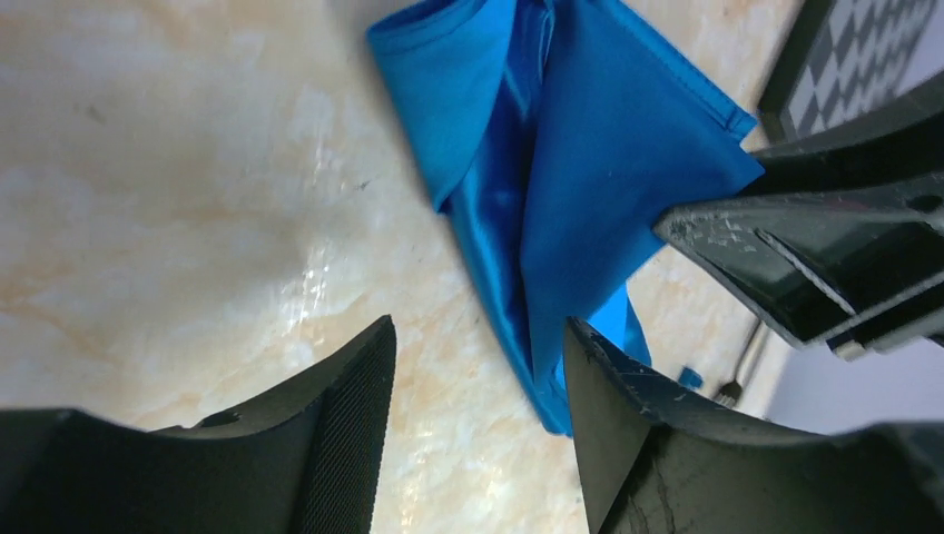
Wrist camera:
the cloth at (571,128) left-right relation to gripper ... right
